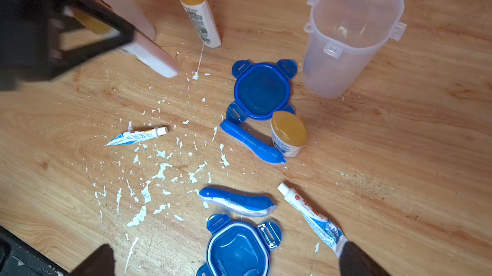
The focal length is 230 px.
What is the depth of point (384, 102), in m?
0.33
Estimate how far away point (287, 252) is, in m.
0.31
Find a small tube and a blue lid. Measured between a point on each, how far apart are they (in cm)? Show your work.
Small tube: at (135, 136), depth ~ 37.3 cm
Blue lid: at (261, 91), depth ~ 36.0 cm
Gap in the image plane ~ 21.1 cm
Depth gap = 37.3 - 36.0 = 1.3 cm
Straight-line distance = sqrt(gap in the image plane**2 + depth gap**2) = sqrt(21.1**2 + 1.3**2) = 21.1 cm
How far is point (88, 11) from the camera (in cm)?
18.6
